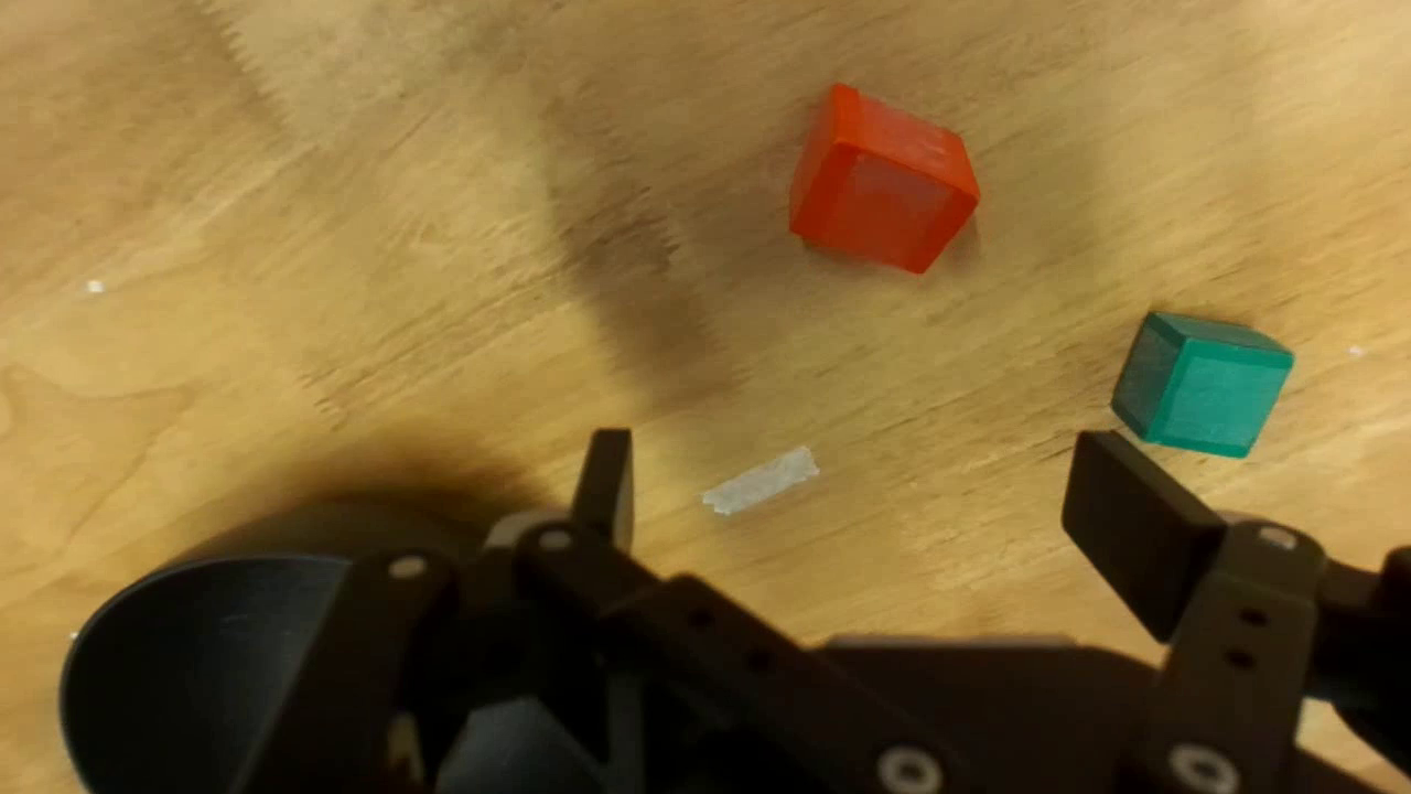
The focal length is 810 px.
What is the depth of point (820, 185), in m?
0.202
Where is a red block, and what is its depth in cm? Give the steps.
Pixel: (881, 182)
Edges: (853, 259), (915, 117)
Size in pixels = √((915 - 853)² + (259 - 117)²) = 155 px
Actual size ≈ 4.1 cm
Depth = focal length · actual size / size in pixels = 810 · 4.1 / 155 = 21.4 cm
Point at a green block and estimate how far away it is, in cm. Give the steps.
Pixel: (1212, 385)
Edges: (1175, 448), (1225, 322)
Size in pixels = √((1225 - 1175)² + (448 - 322)²) = 136 px
Actual size ≈ 4.0 cm
Depth = focal length · actual size / size in pixels = 810 · 4.0 / 136 = 23.8 cm
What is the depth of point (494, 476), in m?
0.282
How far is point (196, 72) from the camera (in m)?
0.228
